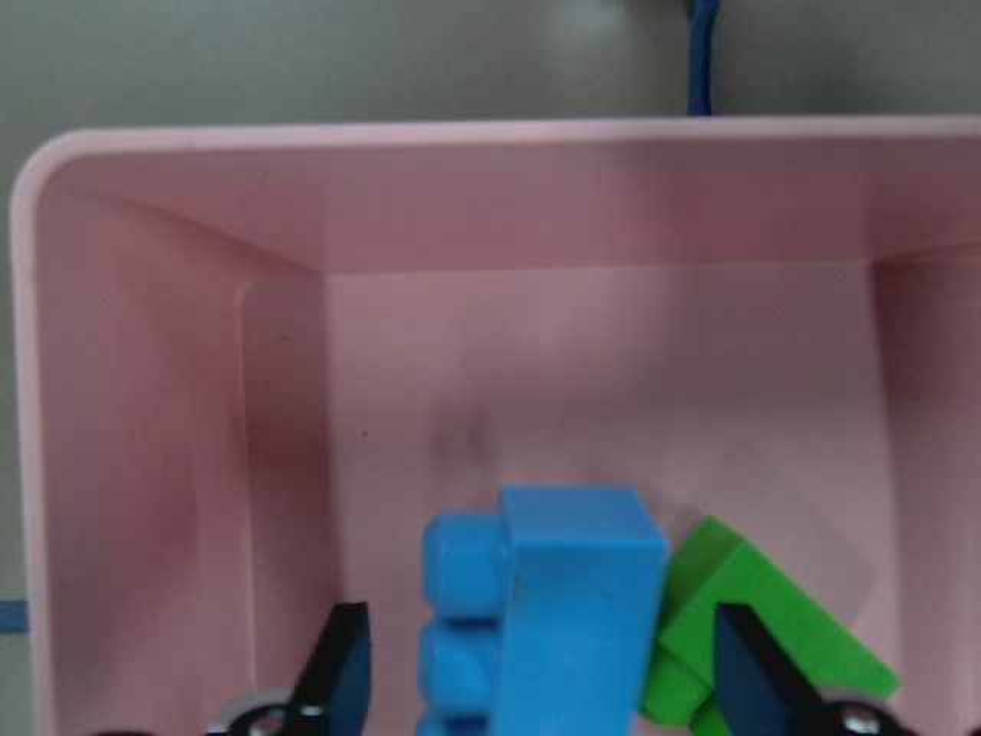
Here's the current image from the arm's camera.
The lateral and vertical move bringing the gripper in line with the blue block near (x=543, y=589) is 0.1 centimeters to the left and 0.8 centimeters up.
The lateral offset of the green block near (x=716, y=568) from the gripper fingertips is 5.1 centimeters to the right.
